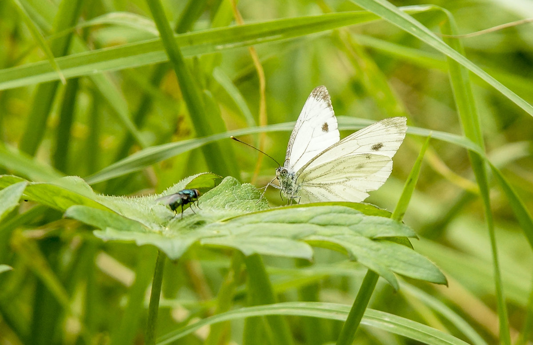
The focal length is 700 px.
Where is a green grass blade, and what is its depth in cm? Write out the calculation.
Location: (197, 142)
Endpoints: (88, 177), (477, 145)
Span in pixels = √((477 - 88)² + (177 - 145)²) = 390 px
Actual span ≈ 7.9 cm
Depth = focal length · actual span / span in pixels = 700 · 7.9 / 390 = 14.2 cm
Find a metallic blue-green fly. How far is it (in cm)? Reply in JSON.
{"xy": [180, 200], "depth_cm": 11.1}
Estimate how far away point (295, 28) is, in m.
0.144
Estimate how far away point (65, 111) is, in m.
0.160
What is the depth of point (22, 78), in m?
0.140
